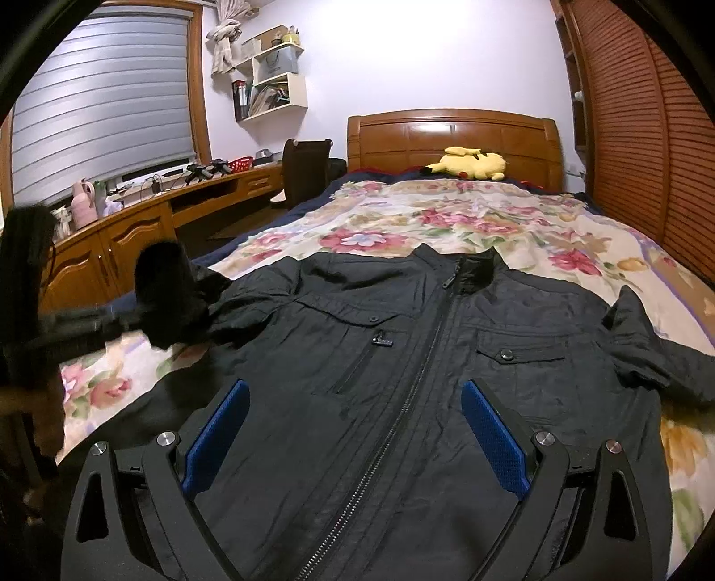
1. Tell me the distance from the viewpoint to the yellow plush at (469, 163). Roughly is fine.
In camera coordinates, the yellow plush at (469, 163) has a depth of 1283 mm.
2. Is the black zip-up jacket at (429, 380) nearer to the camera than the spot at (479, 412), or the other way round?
Between the spot at (479, 412) and the black zip-up jacket at (429, 380), the one closer to the camera is the spot at (479, 412).
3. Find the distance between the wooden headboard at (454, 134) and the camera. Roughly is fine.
Seen from the camera, the wooden headboard at (454, 134) lies at a depth of 1394 mm.
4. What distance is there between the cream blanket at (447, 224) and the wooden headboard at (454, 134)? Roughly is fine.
As the crow flies, the cream blanket at (447, 224) to the wooden headboard at (454, 134) is 1079 mm.
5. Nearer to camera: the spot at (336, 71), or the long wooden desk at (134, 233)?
Between the spot at (336, 71) and the long wooden desk at (134, 233), the lens is nearest to the long wooden desk at (134, 233).
